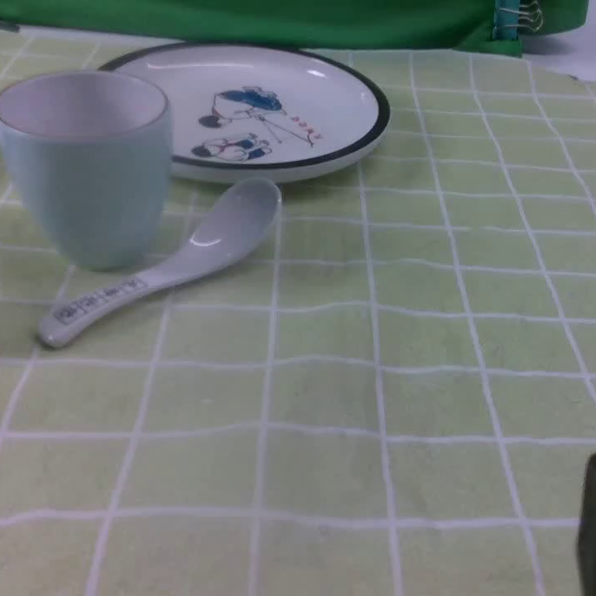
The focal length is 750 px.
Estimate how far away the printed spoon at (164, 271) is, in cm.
36.1
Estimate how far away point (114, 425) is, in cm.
28.6
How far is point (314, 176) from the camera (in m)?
0.45
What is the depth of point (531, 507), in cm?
27.9
